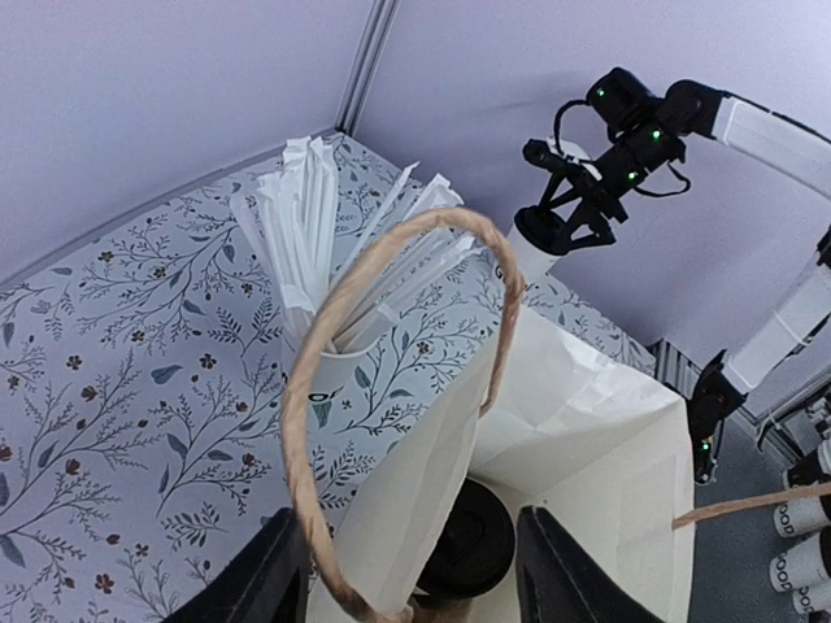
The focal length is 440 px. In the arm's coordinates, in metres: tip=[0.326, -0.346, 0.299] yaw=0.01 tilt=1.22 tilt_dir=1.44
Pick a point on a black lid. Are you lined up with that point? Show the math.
Black lid: at (471, 558)
Going straight down, the gripper lands at: (288, 601)
Gap right in the picture ≈ 0.101 m
Gap up in the picture ≈ 0.026 m
Picture right, in the arm's axes = (cos(yaw), sin(yaw)) = (cos(0.01), sin(0.01)) = (1.000, 0.010)
Picture up, in the arm's axes = (-sin(yaw), cos(yaw)) = (-0.010, 1.000)
Move = gap right * picture right + gap up * picture up = 0.101 * (1.000, 0.010) + 0.026 * (-0.010, 1.000) = (0.101, 0.027) m
New position = tip + move = (0.326, -0.346) + (0.101, 0.027) = (0.427, -0.319) m
Distance to move = sqrt(0.101^2 + 0.027^2) = 0.105 m
Lined up (within 0.02 m)? 0.105 >= 0.02, so no
